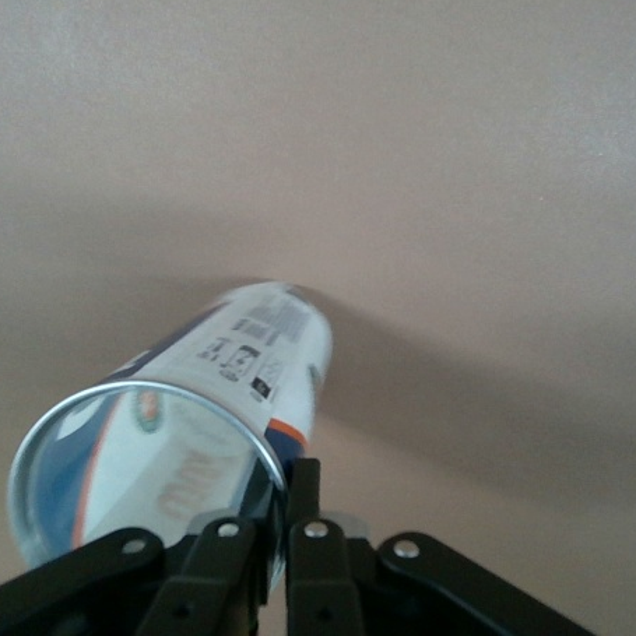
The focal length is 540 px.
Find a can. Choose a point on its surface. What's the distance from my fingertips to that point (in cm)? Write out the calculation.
Where the fingertips would meet: pixel (286, 511), depth: about 16.4 cm
Can: pixel (190, 436), depth: about 22.5 cm
Ahead = object depth - fingertip depth = 22.5 - 16.4 = 6.1 cm
Right of the fingertips: about -4.4 cm
Down from the fingertips: about -0.8 cm
Total distance = sqrt(ahead^2 + right^2 + down^2) = sqrt(6.1^2 + (-4.4)^2 + (-0.8)^2) = 7.6 cm
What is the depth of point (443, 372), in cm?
33.7
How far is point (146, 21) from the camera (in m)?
0.310
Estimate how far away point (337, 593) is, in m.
0.093
